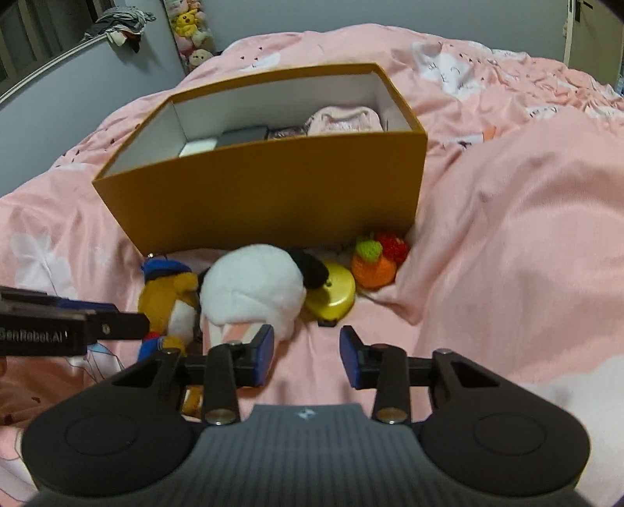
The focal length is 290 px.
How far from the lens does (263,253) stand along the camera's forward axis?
0.723 feet

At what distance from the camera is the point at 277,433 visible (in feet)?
0.169

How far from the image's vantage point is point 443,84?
457mm

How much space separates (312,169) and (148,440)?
0.199m

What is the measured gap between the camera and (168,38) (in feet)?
4.710

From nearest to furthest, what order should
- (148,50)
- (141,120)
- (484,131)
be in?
(484,131)
(141,120)
(148,50)

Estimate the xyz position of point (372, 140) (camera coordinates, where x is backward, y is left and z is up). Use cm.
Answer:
(-18.7, -4.5, 8.5)

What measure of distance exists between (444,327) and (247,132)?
0.348 metres

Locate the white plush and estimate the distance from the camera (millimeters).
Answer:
(254, 288), 201 millimeters

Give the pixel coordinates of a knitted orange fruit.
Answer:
[374,265]

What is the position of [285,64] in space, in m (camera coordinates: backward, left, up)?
(-0.497, 0.044, 0.406)

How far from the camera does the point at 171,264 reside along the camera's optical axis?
0.754 ft

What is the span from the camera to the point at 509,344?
0.135 metres

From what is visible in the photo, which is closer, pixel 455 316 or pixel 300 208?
pixel 455 316

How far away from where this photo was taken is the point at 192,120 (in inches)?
14.76

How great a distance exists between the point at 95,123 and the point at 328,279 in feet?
5.327

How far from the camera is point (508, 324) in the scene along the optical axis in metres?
0.140

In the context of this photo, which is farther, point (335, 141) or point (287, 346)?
point (287, 346)

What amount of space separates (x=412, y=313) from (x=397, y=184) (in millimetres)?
105
